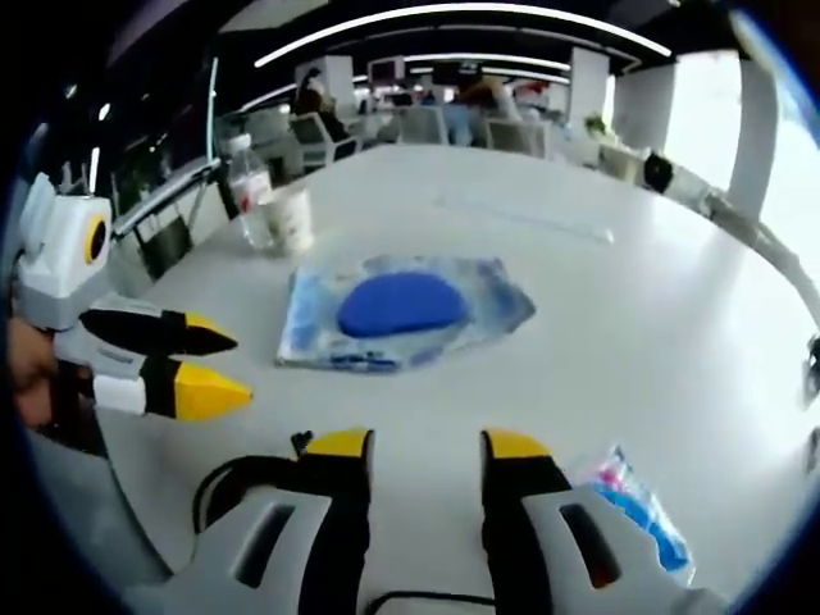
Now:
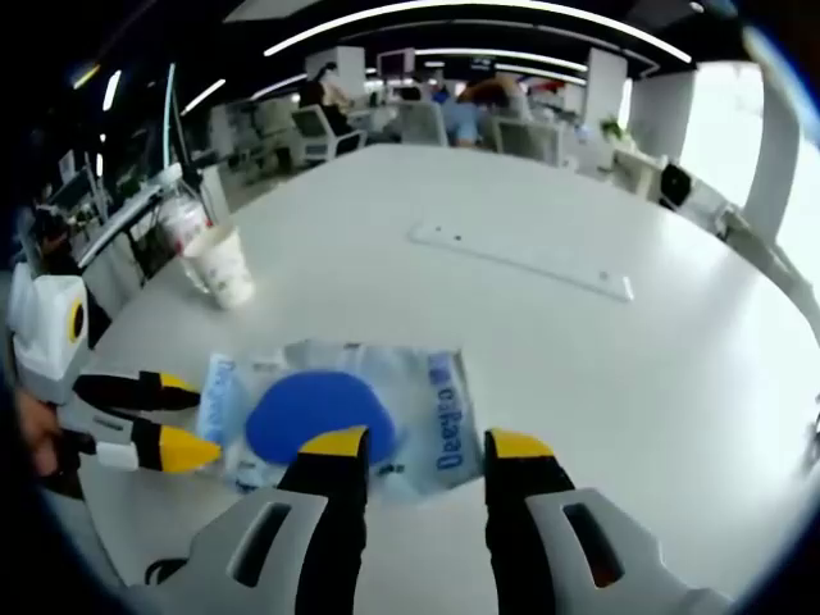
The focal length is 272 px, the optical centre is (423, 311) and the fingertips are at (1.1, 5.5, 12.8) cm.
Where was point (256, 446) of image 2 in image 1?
[351, 325]
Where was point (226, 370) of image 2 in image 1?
[311, 281]
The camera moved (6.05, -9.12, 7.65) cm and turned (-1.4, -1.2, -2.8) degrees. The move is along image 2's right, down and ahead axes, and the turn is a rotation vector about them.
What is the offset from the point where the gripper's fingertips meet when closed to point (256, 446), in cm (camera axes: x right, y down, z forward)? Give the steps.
Same point in image 1: (351, 325)
Lens distortion: too large to triangulate
Depth by eye ≈ 14.7 cm
Right of the camera ≈ -11.6 cm
Down from the camera ≈ 9.4 cm
From the fingertips = (right, down, depth) − fingertips = (-11.6, 9.4, 14.7) − (1.1, 5.5, 12.8) = (-12.7, 3.9, 1.9) cm
Is that point where the fingertips would close? no
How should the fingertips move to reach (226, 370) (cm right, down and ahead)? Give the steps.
Same point in image 1: (311, 281)
Lens distortion: too large to triangulate
Depth by eye ≈ 18.1 cm
Right of the camera ≈ -16.6 cm
Down from the camera ≈ 5.0 cm
From the fingertips = (right, down, depth) − fingertips = (-16.6, 5.0, 18.1) − (1.1, 5.5, 12.8) = (-17.7, -0.5, 5.3) cm
Is that point where the fingertips would close? no
